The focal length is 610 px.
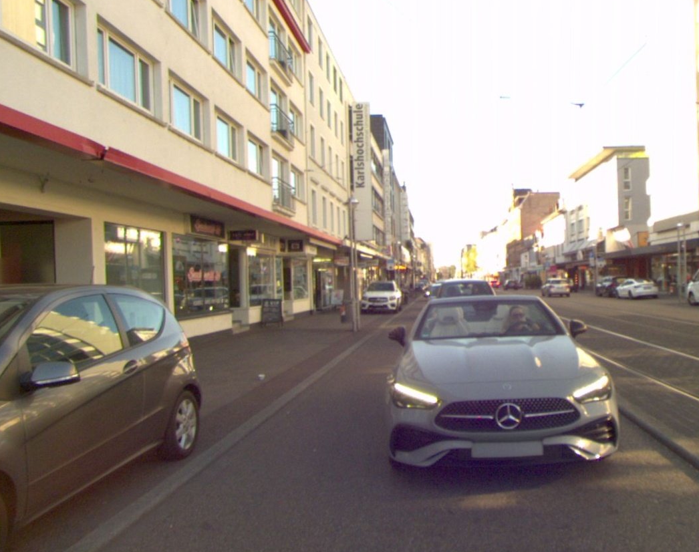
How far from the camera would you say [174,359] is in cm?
589

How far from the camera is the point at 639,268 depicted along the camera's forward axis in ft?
176

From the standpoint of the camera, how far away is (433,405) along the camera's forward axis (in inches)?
174

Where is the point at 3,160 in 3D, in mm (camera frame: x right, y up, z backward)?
(-4304, 1488, -8855)

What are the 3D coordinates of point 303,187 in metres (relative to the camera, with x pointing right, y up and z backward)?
(-1.86, 4.22, -30.07)

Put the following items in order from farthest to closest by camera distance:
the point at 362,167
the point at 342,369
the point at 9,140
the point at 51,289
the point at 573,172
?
the point at 573,172
the point at 362,167
the point at 51,289
the point at 342,369
the point at 9,140

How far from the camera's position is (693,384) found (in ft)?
25.8

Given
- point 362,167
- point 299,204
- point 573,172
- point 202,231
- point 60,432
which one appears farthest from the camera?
point 573,172

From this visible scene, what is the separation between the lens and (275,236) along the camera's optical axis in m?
23.4

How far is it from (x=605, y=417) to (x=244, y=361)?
402 inches

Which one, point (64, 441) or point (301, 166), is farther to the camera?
point (301, 166)

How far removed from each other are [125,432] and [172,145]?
12059 millimetres

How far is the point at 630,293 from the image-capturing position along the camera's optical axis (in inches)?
1514

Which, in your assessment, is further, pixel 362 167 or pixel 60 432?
pixel 362 167

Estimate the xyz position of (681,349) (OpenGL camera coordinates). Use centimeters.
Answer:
(686, -150, -1141)

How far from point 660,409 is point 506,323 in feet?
6.74

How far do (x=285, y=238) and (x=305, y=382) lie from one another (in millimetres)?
14160

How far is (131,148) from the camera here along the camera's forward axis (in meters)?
13.9

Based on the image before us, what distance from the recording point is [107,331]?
508 cm

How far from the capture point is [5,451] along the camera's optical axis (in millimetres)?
3718

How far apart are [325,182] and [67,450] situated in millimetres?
31066

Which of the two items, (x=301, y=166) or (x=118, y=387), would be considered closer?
(x=118, y=387)

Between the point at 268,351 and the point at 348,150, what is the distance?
29.3 meters
